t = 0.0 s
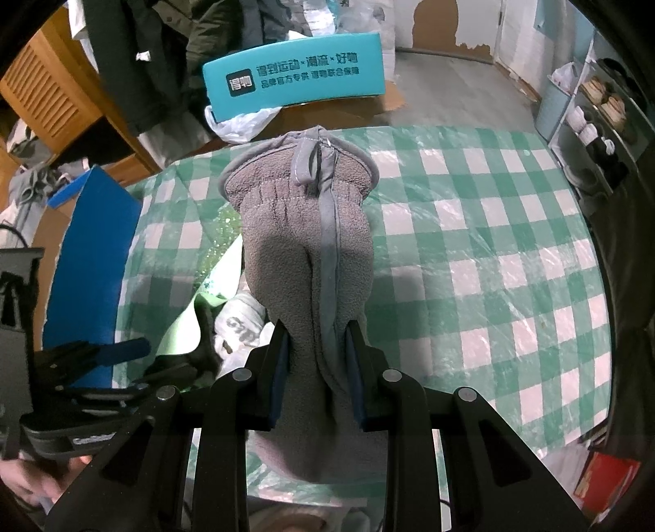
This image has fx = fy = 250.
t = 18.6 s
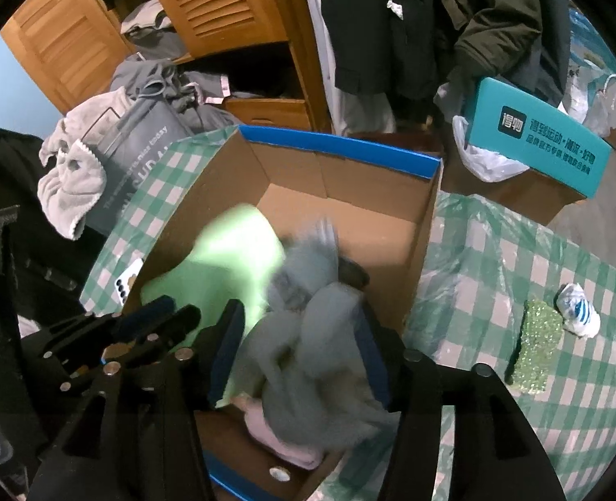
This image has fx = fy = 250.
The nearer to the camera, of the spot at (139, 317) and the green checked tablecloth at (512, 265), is the spot at (139, 317).
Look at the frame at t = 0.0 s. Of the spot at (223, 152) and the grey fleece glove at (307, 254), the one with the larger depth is the spot at (223, 152).
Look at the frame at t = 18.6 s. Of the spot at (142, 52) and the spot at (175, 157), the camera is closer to the spot at (175, 157).
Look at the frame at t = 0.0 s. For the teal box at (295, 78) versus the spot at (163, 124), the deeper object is the spot at (163, 124).
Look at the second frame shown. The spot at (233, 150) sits 269 mm from the camera.
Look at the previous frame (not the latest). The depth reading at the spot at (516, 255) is 208 mm.
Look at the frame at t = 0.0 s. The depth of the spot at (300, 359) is 107 mm.
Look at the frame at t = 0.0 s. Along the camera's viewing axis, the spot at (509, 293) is 199 mm out.
